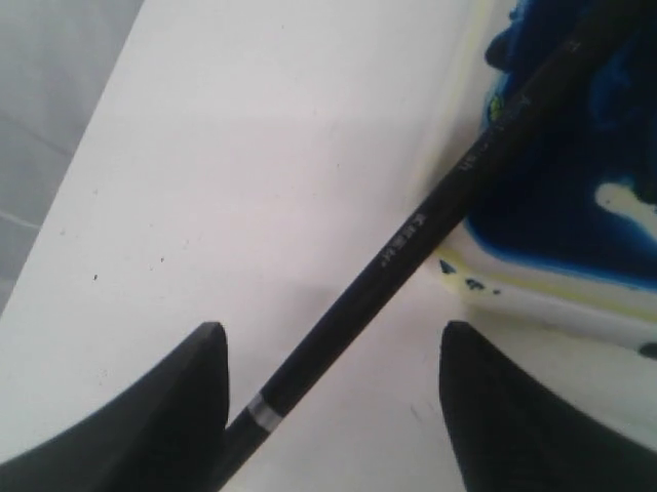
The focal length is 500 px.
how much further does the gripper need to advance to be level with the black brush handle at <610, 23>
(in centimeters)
The black brush handle at <610, 23>: 5.3 centimeters.
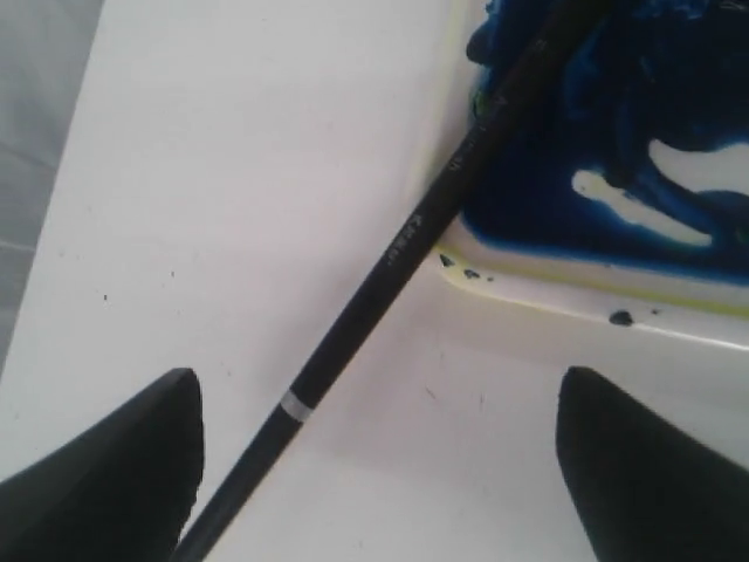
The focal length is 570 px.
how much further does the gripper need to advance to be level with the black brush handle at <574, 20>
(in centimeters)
The black brush handle at <574, 20>: 8.9 centimeters.
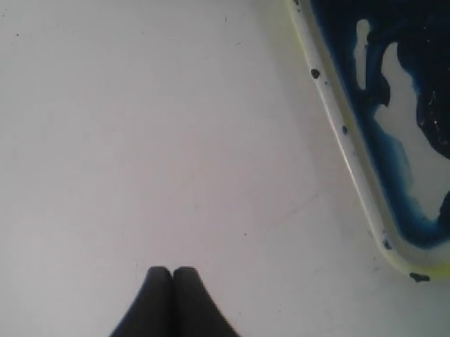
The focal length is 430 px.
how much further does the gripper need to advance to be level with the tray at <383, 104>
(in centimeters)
The tray at <383, 104>: 14.5 centimeters.
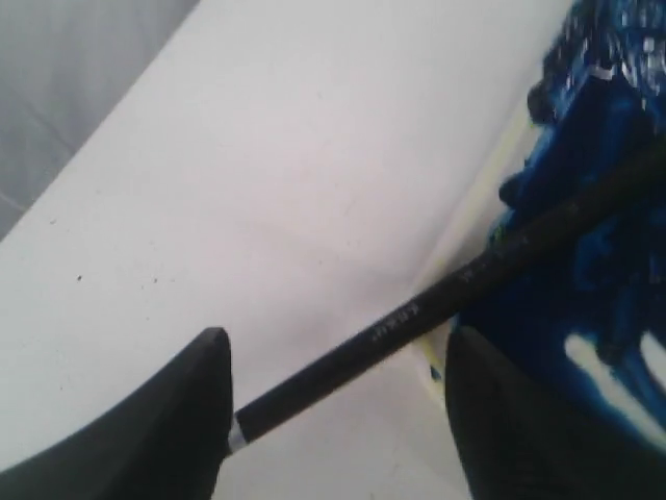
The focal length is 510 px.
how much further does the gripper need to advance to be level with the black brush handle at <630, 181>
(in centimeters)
The black brush handle at <630, 181>: 7.2 centimeters.
